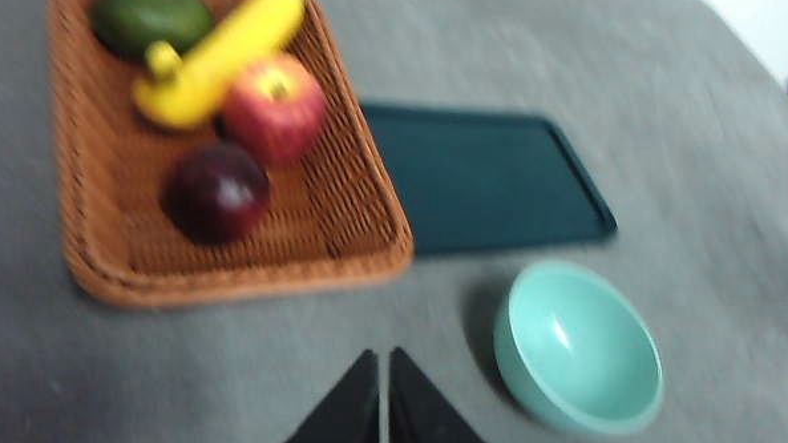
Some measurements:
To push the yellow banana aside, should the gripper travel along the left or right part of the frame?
left
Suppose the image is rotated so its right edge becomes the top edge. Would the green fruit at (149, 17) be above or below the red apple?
below
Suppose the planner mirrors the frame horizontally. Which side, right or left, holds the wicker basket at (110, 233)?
right
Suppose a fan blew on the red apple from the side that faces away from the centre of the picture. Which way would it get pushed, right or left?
right
